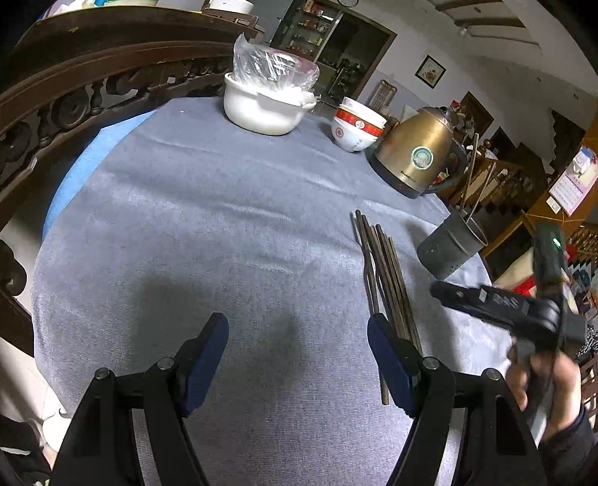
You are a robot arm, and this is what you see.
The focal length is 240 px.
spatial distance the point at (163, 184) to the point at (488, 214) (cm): 368.5
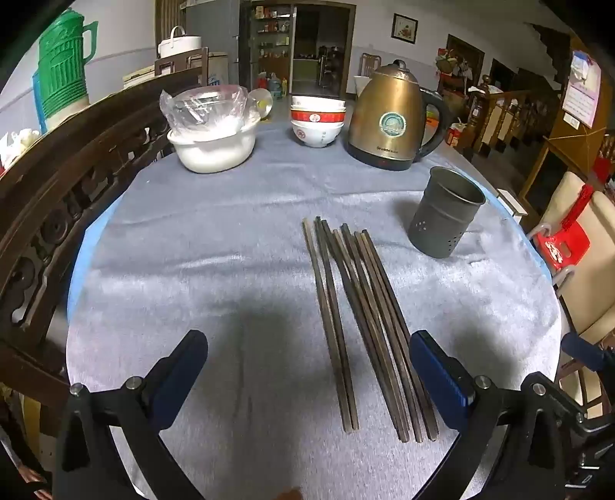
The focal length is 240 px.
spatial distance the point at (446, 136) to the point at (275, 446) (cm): 366.2
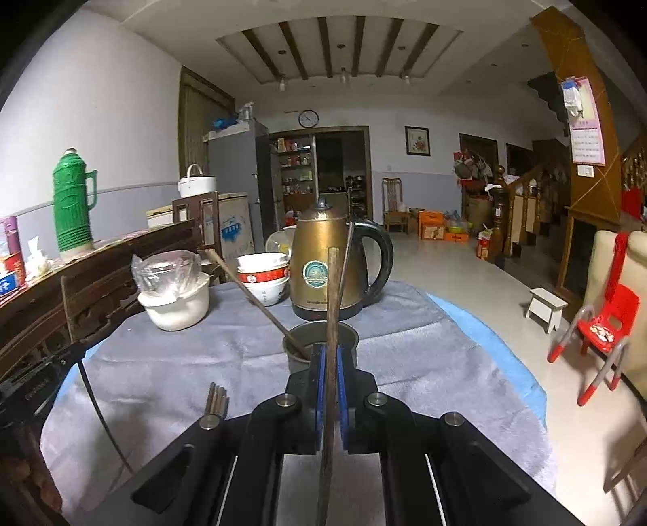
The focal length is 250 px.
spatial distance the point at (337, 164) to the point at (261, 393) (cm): 487.3
